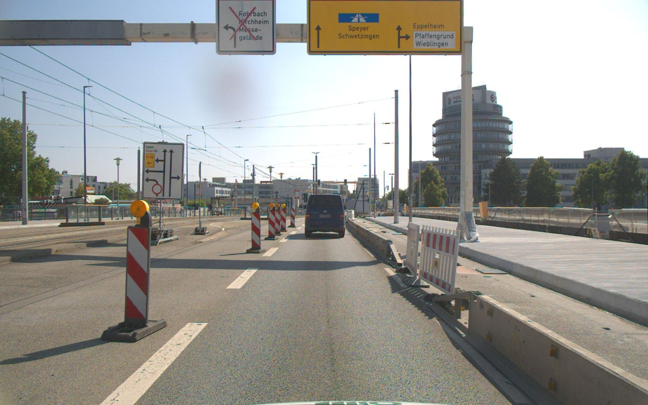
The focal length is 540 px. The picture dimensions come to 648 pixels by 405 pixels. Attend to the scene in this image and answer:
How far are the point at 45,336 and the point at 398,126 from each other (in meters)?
37.2

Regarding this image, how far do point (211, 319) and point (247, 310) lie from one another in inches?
33.0

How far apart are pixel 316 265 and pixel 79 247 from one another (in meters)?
7.88

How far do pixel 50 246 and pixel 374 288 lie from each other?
1054 cm

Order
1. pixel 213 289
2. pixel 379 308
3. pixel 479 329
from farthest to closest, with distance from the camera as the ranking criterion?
1. pixel 213 289
2. pixel 379 308
3. pixel 479 329

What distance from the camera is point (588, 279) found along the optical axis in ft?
31.8

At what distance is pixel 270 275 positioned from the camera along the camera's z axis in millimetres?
11336

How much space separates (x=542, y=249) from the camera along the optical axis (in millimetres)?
15647

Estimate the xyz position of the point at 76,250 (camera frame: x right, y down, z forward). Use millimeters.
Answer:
(-7324, 1407, 15801)

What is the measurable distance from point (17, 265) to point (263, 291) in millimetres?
6266

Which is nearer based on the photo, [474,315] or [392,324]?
[474,315]

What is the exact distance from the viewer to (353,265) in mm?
13468

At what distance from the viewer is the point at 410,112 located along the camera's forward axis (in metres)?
34.8

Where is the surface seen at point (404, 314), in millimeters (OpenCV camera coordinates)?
(1034, 1515, 7542)

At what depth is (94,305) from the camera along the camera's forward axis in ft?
25.6

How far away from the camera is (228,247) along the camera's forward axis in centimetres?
1816

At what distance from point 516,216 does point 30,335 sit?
28220 mm

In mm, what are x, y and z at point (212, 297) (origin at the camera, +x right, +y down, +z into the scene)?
(-1846, 1491, 8635)

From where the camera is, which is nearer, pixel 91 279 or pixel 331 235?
pixel 91 279

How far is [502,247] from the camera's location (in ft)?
54.7

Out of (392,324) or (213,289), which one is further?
(213,289)

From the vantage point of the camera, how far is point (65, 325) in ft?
21.5

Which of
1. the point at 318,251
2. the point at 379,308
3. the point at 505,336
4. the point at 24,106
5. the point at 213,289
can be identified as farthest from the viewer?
the point at 24,106
